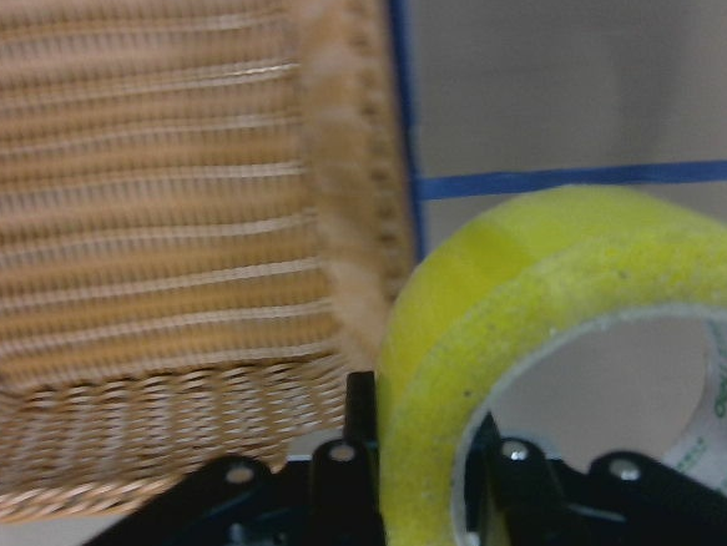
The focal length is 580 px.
(1) Looking at this photo, what's the depth of the spot at (129,545)?
A: 5.5 cm B: 8.7 cm
Solution: B
(2) Which has the larger distance to the camera, the spot at (514,542) or the spot at (364,29)?
A: the spot at (364,29) B: the spot at (514,542)
Solution: A
(3) Check whether the spot at (282,212) lies at a greater depth than the spot at (529,517).
A: No B: Yes
Solution: B
(4) How far does the camera sit from the spot at (223,79)?
A: 24.9 cm B: 42.6 cm
Solution: A
(5) Give me the depth of the spot at (79,405).
A: 61.0 cm B: 29.2 cm C: 20.2 cm D: 42.2 cm
Solution: B
